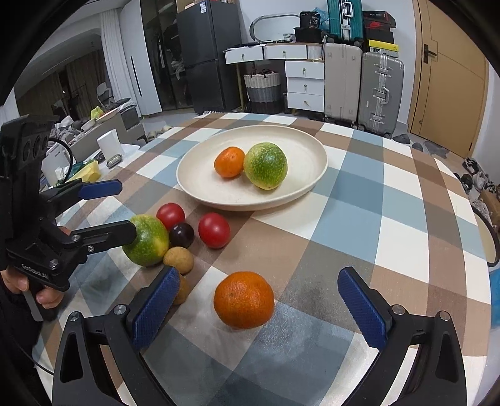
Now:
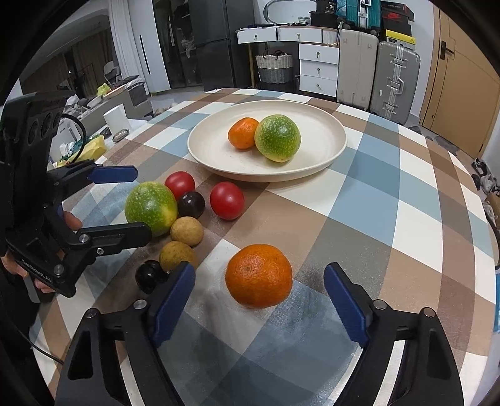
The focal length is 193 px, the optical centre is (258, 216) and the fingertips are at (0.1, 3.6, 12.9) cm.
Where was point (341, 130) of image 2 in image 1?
[323, 151]
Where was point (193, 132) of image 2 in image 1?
[182, 161]
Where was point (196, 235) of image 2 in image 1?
[186, 264]
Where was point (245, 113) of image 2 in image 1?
[231, 140]
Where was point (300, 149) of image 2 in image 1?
[287, 175]
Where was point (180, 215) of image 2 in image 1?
[172, 246]
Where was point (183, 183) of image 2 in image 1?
[173, 214]
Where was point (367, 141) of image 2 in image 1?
[350, 160]
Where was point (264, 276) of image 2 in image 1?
[246, 301]
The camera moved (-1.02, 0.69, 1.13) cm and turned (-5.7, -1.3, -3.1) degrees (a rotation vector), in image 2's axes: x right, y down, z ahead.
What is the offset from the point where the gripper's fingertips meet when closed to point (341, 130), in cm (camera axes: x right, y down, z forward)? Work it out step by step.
In image 1: (323, 151)
Lens distortion: too large to triangulate
Estimated depth ≈ 20.7 cm
Right of the camera ≈ 10.3 cm
Down from the camera ≈ -10.8 cm
From the fingertips = (right, down, depth) − fingertips = (10.3, -10.8, 20.7) − (0.1, 3.6, 12.9) = (10.2, -14.4, 7.8) cm
Is that point where the fingertips would close? no
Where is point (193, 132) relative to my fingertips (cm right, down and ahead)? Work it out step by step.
In image 1: (182, 161)
Lens distortion: too large to triangulate
Estimated depth ≈ 22.7 cm
Right of the camera ≈ -8.7 cm
Down from the camera ≈ -11.2 cm
From the fingertips = (right, down, depth) − fingertips = (-8.7, -11.2, 22.7) − (0.1, 3.6, 12.9) = (-8.8, -14.8, 9.8) cm
Is that point where the fingertips would close? no
